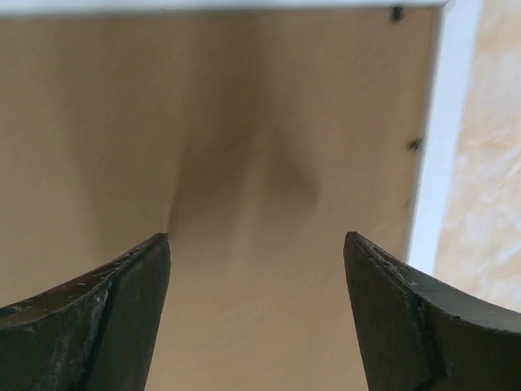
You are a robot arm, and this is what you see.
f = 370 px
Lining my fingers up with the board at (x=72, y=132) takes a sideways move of 72 millimetres left.
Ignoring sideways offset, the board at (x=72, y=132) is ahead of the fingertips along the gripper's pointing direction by 31 millimetres.
